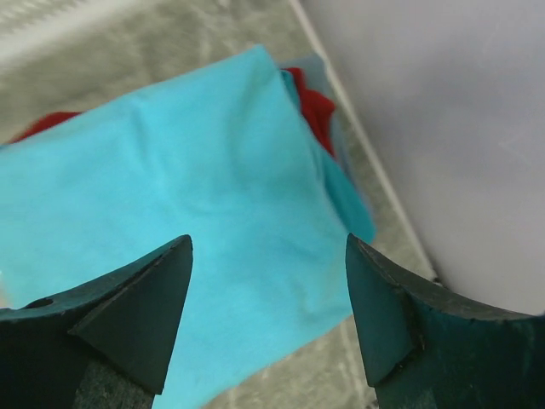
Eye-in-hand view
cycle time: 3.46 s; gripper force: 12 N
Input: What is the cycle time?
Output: 3.46 s
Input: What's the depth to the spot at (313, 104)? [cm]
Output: The depth of the spot at (313, 104) is 26.5 centimeters.
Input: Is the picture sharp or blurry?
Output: The picture is rather soft and blurry, especially in the background.
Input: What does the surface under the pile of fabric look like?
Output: A mottled grey-beige surface
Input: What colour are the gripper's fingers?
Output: Black or very dark grey
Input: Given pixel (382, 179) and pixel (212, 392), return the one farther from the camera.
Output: Comparing pixel (382, 179) with pixel (212, 392), the object at greater depth is pixel (382, 179).
